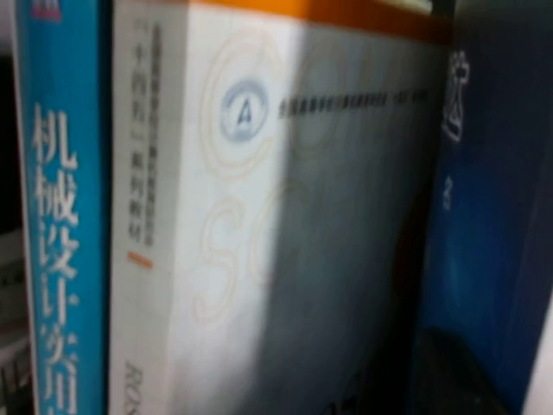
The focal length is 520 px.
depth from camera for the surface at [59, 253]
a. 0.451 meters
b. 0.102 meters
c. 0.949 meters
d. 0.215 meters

b

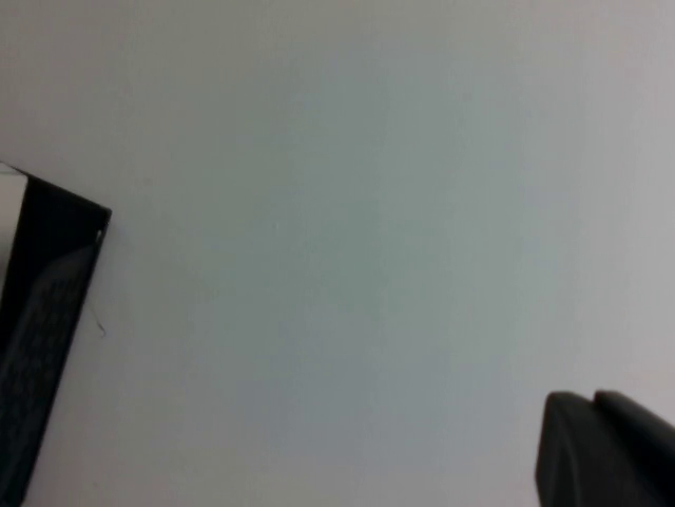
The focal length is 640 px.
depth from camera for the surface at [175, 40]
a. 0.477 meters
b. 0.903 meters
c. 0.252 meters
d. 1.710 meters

a

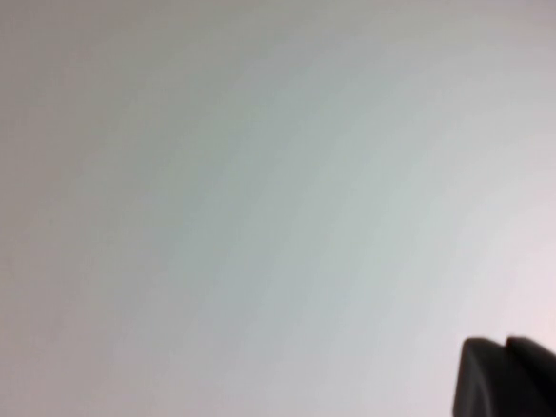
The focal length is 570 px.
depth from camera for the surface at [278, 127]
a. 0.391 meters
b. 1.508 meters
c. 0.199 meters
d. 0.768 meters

a

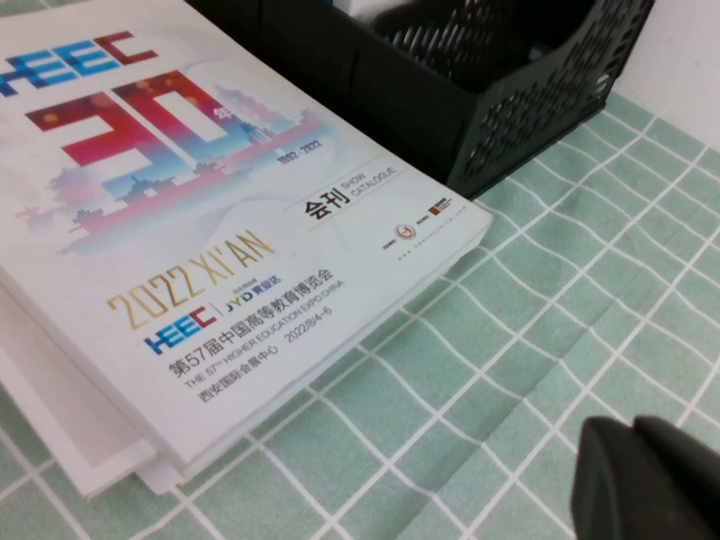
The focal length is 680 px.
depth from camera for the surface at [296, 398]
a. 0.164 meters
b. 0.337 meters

b

